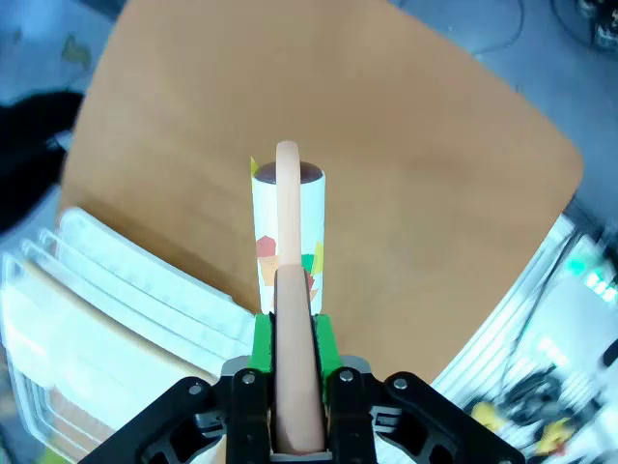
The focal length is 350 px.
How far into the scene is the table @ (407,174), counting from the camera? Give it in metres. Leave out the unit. 0.362
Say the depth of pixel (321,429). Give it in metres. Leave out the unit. 0.090
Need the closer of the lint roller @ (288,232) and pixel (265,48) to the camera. lint roller @ (288,232)
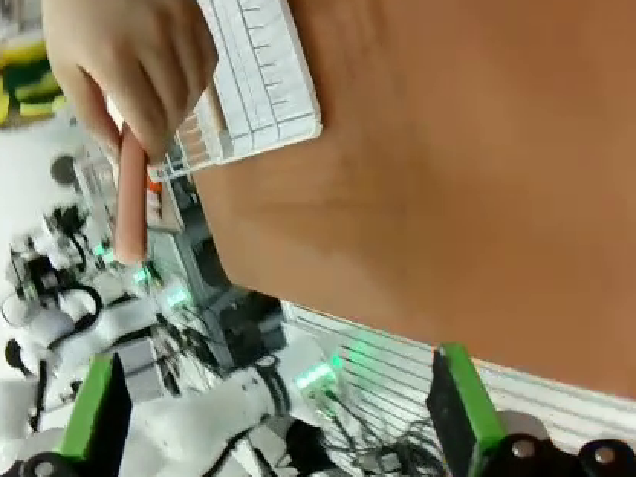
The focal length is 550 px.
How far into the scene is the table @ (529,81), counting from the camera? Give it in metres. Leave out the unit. 0.407
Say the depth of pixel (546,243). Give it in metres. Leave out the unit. 0.450
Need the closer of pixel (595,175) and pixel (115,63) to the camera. pixel (115,63)
